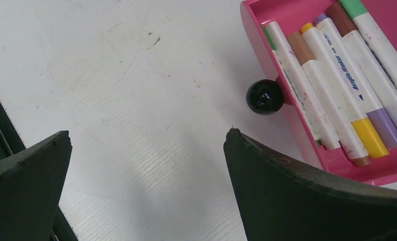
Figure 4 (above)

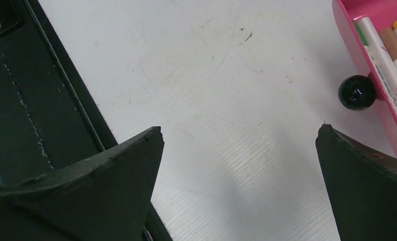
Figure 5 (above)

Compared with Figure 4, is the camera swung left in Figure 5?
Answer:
yes
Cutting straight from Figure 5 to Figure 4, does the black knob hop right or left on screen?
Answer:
left
